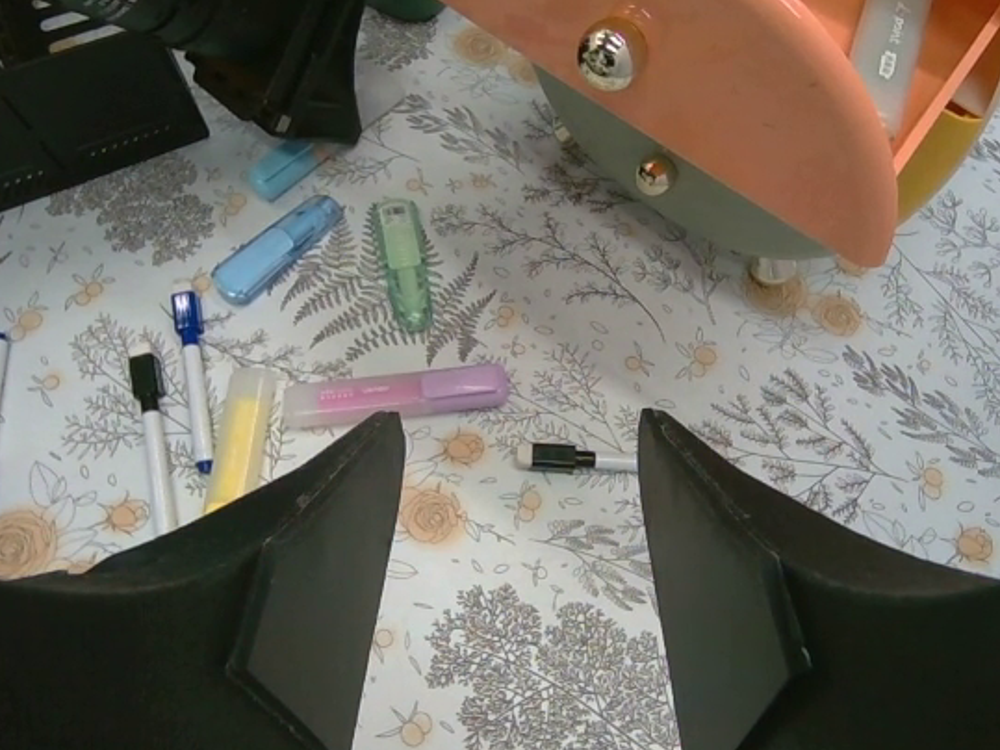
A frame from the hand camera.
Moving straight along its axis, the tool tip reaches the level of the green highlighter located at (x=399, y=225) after 24.4 centimeters.
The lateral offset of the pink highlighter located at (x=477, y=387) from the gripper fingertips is 2.5 centimeters to the left.
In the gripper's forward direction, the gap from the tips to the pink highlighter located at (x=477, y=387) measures 14.7 centimeters.
